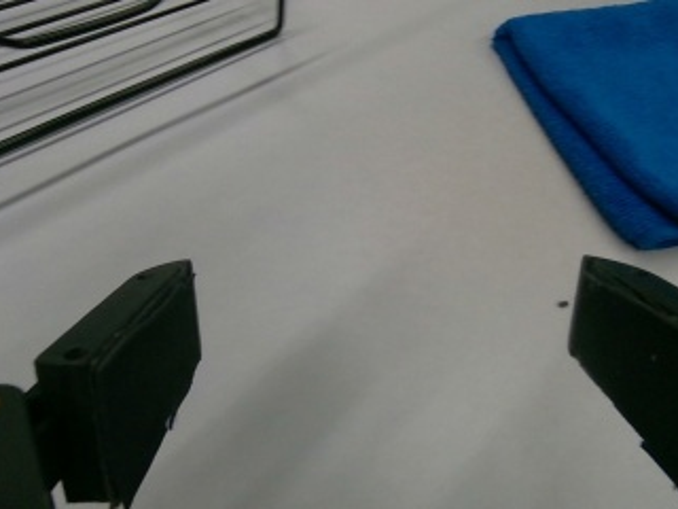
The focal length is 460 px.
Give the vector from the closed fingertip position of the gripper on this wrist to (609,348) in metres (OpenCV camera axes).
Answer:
(0.041, 0.010, -0.028)

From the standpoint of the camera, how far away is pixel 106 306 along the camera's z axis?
0.07 m

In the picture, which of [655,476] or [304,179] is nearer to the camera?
[655,476]

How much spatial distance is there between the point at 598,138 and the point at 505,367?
4.83 inches

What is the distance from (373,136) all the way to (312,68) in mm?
55

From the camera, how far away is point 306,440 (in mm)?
139

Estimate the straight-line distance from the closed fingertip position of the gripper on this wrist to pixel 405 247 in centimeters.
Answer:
7.1

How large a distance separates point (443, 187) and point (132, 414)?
16.1cm

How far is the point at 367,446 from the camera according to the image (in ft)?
0.46

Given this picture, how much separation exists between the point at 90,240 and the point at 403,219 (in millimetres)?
120

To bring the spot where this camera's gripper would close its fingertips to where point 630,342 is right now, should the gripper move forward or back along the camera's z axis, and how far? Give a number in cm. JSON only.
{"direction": "back", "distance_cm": 3.4}

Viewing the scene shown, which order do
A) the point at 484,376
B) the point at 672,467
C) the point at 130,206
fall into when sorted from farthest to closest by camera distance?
1. the point at 130,206
2. the point at 484,376
3. the point at 672,467

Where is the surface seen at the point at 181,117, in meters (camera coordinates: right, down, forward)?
(-0.071, -0.062, 0.207)

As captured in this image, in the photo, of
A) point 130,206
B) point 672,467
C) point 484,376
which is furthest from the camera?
point 130,206

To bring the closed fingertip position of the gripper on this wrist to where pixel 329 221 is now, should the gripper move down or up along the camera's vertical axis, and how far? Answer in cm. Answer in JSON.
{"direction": "up", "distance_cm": 2.1}

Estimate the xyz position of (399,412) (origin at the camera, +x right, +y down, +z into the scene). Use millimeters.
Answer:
(19, 50, 146)

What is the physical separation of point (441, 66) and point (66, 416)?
24.3 cm

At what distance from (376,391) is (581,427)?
0.07 m

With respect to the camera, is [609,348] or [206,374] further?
[206,374]

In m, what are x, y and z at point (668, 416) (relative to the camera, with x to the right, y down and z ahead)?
(0.052, 0.026, 0.072)

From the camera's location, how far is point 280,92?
223 millimetres

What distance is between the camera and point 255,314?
159 millimetres

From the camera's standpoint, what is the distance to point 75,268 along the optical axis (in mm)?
162

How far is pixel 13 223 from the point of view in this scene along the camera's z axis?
16.9cm

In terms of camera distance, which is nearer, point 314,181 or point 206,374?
point 206,374

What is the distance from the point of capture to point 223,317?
0.518ft

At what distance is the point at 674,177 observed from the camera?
0.20 m
